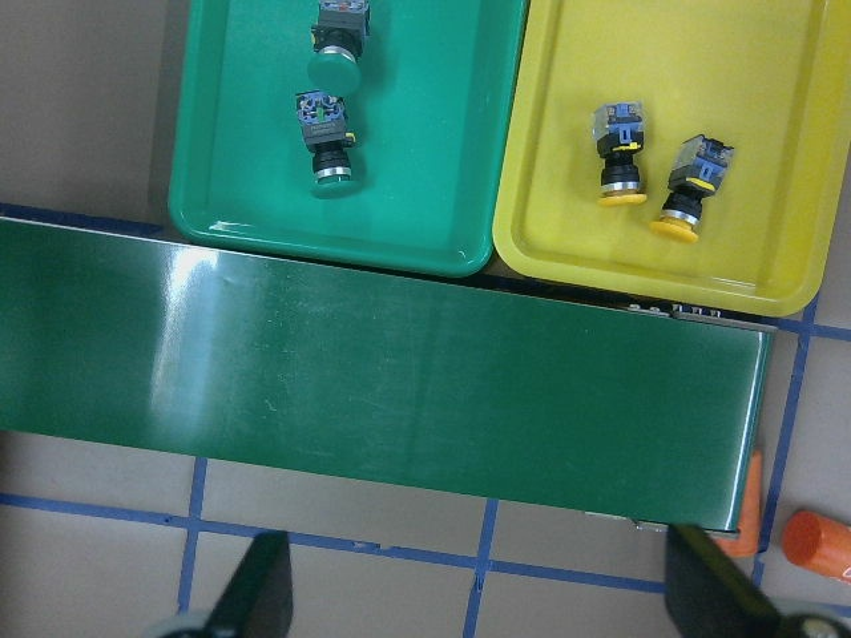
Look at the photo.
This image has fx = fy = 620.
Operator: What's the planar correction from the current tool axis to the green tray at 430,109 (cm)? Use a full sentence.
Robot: Aligning the claw with the green tray at 430,109 in the gripper frame takes 1.2 centimetres to the left and 18.8 centimetres up.
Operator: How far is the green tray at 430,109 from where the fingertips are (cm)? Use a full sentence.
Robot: Distance from the claw tips to the green tray at 430,109 is estimated at 40.8 centimetres.
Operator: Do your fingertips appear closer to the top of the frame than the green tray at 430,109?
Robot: No.
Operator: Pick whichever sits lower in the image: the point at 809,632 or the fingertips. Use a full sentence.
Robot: The point at 809,632 is lower in the image.
